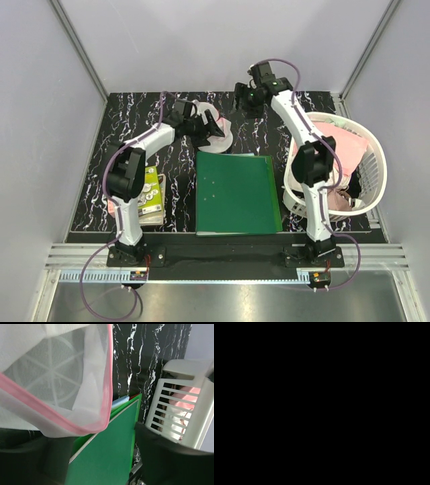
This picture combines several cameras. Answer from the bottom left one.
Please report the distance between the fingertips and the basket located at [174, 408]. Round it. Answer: 0.30 meters.
